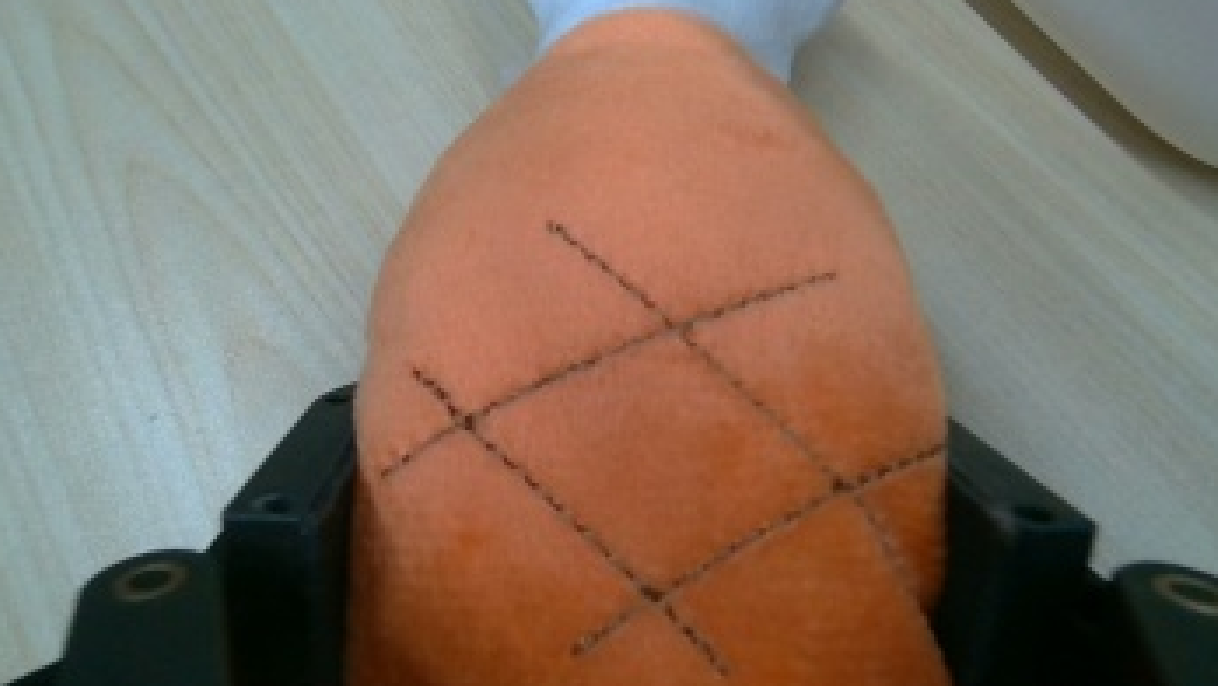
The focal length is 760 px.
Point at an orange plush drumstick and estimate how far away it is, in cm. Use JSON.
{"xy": [659, 463], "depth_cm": 6.8}
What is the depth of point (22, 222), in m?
0.141
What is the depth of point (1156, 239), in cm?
12.5
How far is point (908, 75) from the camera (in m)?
0.137
